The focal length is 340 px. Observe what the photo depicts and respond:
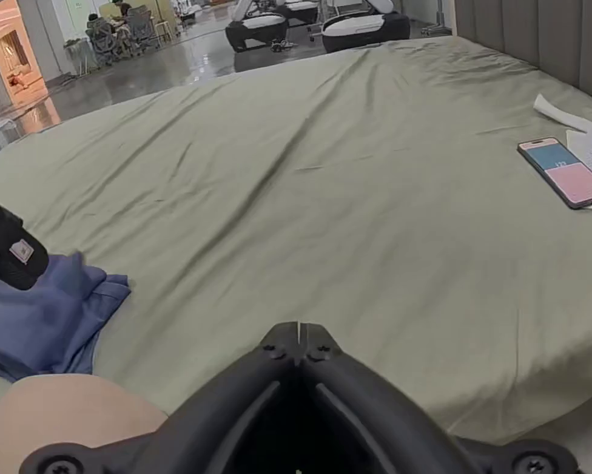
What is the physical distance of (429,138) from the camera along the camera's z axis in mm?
534

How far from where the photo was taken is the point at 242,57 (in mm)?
3606

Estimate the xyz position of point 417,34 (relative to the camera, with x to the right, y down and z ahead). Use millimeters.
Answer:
(1264, -2037, 2978)

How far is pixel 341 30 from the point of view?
2.341 metres

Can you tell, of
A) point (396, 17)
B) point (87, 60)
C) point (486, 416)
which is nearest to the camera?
point (486, 416)

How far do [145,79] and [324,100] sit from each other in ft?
13.572

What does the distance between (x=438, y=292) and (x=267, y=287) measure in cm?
17.3

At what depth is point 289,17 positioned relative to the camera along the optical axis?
4.275m

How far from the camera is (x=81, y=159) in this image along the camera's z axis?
0.764 metres

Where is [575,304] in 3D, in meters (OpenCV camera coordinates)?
(0.266, 0.077, 0.260)

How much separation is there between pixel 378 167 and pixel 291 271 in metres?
0.223

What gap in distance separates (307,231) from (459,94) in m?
0.497

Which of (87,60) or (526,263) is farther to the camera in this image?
(87,60)

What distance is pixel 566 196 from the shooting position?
1.175ft

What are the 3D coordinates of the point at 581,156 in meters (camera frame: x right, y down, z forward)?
(0.440, -0.104, 0.403)

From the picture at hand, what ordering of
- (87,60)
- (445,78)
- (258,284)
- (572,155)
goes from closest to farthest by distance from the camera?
(258,284), (572,155), (445,78), (87,60)

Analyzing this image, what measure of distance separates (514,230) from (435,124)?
29.2 centimetres

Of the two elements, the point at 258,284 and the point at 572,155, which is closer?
the point at 258,284

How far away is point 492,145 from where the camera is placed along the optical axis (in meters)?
0.482

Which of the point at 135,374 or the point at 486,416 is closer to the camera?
the point at 486,416

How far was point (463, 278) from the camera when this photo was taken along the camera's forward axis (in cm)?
32.2

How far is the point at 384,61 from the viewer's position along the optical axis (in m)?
0.910

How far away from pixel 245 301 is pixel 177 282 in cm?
9.1
